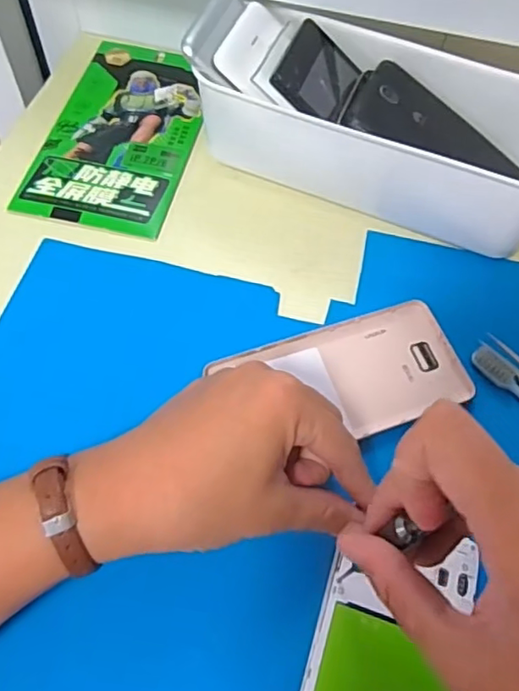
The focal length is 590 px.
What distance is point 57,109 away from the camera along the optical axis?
1.467ft

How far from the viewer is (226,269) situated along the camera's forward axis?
0.385 meters

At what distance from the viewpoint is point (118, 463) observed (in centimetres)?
25.1

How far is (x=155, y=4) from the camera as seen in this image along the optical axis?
460 mm

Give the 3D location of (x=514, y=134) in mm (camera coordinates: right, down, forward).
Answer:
(175, -145, 395)

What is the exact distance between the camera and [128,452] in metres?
0.256

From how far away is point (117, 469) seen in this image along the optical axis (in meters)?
0.249

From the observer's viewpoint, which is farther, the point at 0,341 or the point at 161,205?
the point at 161,205

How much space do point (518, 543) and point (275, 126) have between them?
0.303 m

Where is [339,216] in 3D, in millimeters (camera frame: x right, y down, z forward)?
(57, -92, 408)

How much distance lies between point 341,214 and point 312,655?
0.271 metres

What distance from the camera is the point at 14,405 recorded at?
345 mm

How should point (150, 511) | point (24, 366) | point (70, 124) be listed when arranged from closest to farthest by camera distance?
point (150, 511)
point (24, 366)
point (70, 124)

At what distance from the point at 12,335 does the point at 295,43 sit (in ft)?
0.852

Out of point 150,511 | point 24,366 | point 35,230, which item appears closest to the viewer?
point 150,511

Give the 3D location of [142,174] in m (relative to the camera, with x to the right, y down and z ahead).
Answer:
(-0.085, -0.124, 0.418)

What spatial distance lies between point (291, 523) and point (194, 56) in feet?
0.919

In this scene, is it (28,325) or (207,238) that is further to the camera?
(207,238)

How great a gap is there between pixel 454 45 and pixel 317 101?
13.4cm

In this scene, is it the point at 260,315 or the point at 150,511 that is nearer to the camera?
the point at 150,511

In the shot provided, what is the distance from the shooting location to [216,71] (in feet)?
1.183

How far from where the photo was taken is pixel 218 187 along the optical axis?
1.370ft
